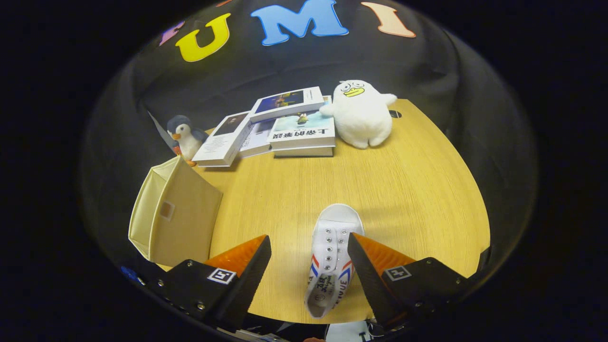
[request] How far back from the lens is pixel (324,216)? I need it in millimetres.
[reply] Around 257 mm.
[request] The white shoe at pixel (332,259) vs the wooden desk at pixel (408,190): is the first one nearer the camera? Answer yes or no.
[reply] Yes.
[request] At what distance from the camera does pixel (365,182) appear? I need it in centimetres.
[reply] The depth is 32.2 cm.
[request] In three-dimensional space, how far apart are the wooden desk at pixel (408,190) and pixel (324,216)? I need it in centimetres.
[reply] About 19.6 cm apart.
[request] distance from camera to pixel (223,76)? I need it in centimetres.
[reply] 49.4 cm or so.
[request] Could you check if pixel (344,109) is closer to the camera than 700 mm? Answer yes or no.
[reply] Yes.
